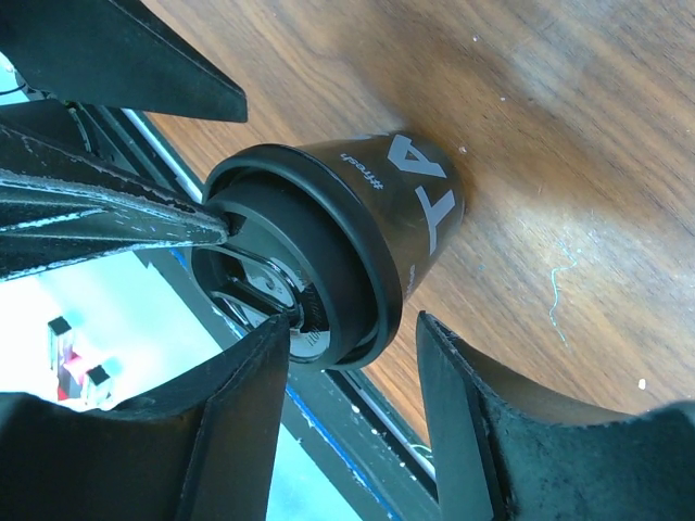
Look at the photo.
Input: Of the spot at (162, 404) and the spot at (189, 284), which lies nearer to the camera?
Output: the spot at (162, 404)
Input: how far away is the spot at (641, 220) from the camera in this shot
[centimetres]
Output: approximately 16.9 centimeters
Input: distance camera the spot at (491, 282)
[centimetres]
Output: approximately 22.2 centimeters
